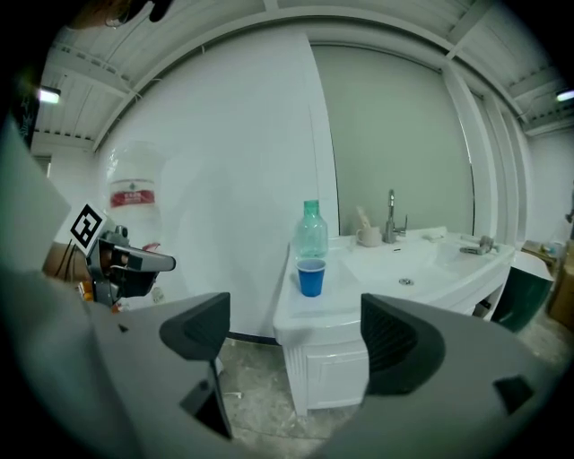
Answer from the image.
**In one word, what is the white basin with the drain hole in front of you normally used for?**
Washing

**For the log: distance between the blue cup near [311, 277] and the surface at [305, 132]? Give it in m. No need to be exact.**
0.70

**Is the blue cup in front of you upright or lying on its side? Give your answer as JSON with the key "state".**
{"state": "upright"}

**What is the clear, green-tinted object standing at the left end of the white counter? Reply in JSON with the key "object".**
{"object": "bottle"}

